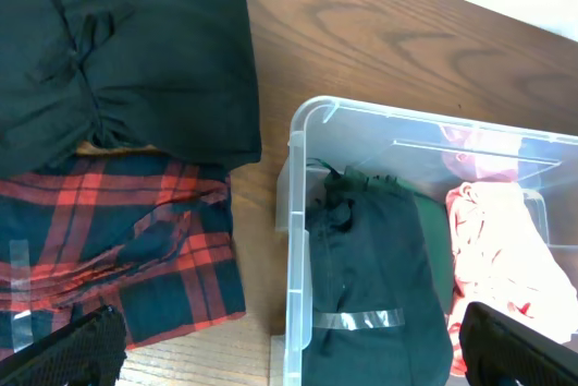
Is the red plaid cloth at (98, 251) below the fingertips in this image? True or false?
false
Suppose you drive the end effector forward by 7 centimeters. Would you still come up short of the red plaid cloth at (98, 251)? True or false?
true
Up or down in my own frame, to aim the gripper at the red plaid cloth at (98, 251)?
down
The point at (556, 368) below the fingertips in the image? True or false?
true
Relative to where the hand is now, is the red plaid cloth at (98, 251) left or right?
left
